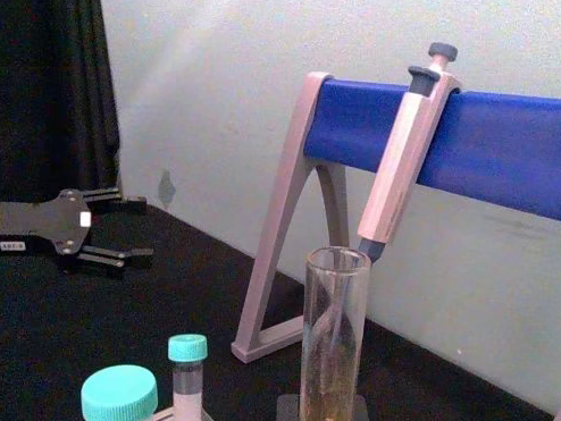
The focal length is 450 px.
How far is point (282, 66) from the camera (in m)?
0.563
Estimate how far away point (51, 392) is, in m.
0.380
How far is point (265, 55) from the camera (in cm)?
58.1
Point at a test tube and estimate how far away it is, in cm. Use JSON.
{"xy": [340, 301], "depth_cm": 11.0}
